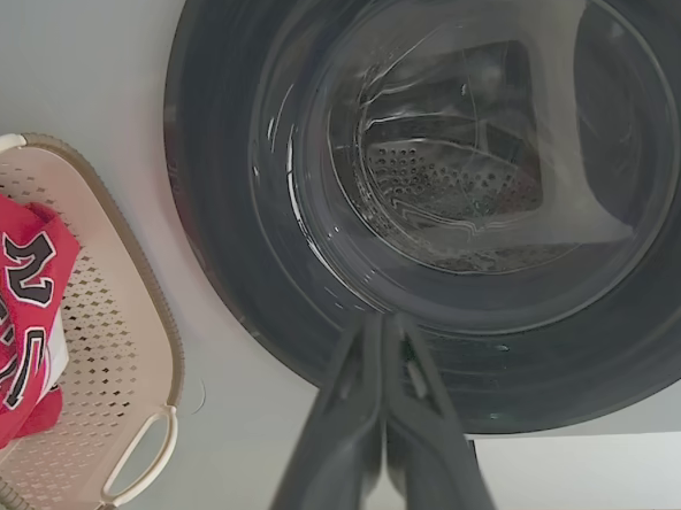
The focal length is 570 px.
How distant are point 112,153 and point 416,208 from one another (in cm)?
24.9

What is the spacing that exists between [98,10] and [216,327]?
0.280m

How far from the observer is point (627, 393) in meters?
0.430

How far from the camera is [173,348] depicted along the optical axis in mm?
531

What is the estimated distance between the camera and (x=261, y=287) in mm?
459

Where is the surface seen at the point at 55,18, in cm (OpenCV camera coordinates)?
(-20.4, -16.9, 40.9)

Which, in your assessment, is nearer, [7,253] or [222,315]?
[7,253]

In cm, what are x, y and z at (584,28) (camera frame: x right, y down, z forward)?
(16.5, -15.3, 37.0)

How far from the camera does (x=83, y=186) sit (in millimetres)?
455

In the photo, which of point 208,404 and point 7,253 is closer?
point 7,253

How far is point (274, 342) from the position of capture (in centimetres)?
48.2

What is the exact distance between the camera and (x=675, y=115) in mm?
377

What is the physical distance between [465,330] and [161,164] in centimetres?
28.0

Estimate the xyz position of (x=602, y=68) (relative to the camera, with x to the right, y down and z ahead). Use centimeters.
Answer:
(18.3, -12.9, 38.2)

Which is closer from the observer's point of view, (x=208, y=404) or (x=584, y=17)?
(x=584, y=17)

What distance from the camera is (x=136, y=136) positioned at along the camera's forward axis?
0.447m

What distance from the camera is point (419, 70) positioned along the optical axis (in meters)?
0.417

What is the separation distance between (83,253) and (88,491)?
186mm

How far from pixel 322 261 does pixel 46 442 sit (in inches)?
10.87

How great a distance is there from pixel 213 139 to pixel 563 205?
0.885 feet

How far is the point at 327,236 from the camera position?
1.544 feet
